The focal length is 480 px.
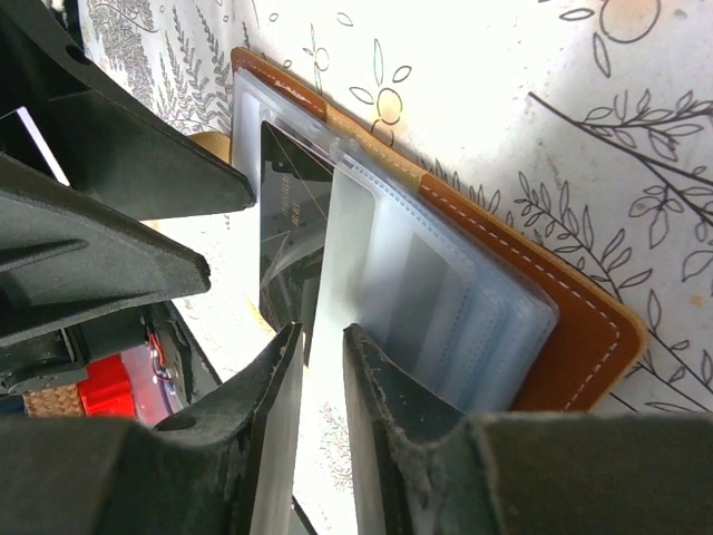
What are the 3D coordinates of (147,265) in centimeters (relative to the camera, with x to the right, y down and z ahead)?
(-6.0, 0.0, 13.4)

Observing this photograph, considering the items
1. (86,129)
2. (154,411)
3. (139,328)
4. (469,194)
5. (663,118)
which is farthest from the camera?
(154,411)

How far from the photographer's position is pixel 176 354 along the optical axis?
0.386m

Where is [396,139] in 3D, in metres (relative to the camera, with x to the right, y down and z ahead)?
(0.010, -0.033, 0.126)

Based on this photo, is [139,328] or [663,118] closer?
[663,118]

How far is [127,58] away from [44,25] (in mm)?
154

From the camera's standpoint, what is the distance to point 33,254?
12.9 centimetres

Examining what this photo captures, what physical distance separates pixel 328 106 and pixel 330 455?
151 millimetres

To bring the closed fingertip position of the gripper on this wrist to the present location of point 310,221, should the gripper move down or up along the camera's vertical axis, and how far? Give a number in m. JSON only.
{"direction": "up", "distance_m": 0.034}

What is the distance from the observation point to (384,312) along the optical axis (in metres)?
0.131

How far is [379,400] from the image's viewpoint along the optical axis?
0.085 metres

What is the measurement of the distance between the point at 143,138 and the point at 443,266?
4.72 inches

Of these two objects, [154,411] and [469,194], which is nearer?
[469,194]

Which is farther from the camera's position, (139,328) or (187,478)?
(139,328)

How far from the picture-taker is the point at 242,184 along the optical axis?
0.571ft

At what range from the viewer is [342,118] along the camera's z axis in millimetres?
139

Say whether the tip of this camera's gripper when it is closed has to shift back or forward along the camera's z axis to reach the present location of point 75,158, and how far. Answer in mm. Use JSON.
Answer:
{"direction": "forward", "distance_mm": 24}

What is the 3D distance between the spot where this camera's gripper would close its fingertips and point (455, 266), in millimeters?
57

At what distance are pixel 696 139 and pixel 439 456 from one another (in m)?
0.065

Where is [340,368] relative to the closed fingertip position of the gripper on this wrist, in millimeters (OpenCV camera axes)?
(5, 15, 18)

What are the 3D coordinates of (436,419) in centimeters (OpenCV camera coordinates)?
(1.2, 2.4, 7.6)

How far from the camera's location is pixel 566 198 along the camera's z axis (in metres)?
0.094

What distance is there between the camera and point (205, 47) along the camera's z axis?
0.202 meters

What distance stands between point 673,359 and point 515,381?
0.028m

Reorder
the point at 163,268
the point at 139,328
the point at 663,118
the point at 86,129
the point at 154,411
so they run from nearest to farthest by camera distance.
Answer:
1. the point at 663,118
2. the point at 163,268
3. the point at 86,129
4. the point at 139,328
5. the point at 154,411

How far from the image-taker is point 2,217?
127 mm

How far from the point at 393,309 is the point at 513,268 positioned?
37 millimetres
